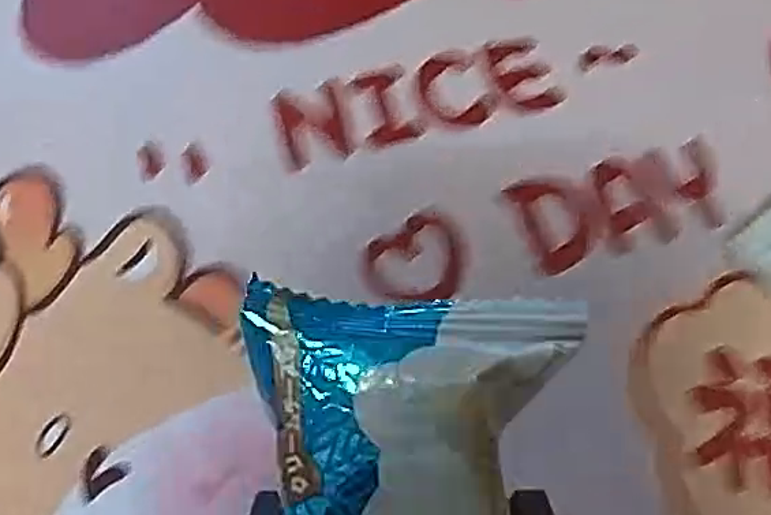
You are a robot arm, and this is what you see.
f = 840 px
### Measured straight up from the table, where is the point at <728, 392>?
0 centimetres

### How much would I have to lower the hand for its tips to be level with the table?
8 centimetres

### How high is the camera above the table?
21 centimetres

